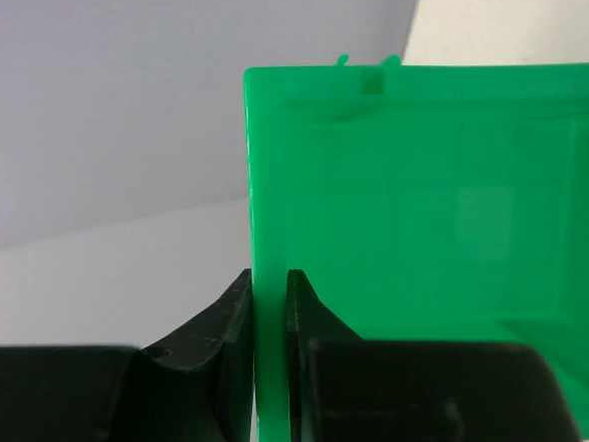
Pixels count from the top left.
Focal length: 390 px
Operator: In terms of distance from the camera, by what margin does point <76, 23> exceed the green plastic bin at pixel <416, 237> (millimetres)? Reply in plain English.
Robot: About 243 mm further away.
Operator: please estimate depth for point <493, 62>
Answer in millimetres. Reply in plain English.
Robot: I'd estimate 326 mm.
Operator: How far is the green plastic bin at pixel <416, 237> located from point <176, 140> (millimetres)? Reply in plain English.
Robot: My estimate is 456 mm.
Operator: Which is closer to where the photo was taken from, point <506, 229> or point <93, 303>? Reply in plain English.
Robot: Point <506, 229>.
